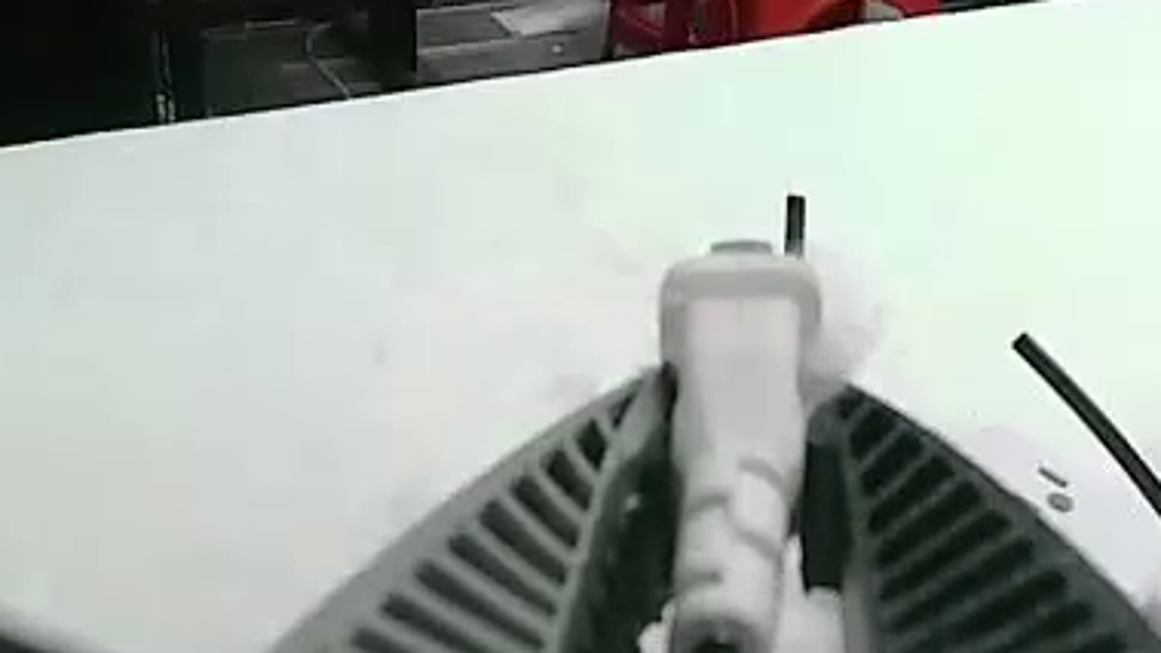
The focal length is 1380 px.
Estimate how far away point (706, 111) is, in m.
0.502
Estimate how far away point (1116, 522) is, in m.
0.282
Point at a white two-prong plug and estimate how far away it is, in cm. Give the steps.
Pixel: (736, 400)
Edges: (675, 469), (801, 469)
Span in pixels = 801 - 675 = 126 px
Physical span ≈ 1.1 cm
Depth = focal length · physical span / span in pixels = 1380 · 1.1 / 126 = 12.0 cm
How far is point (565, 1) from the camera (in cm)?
235.6
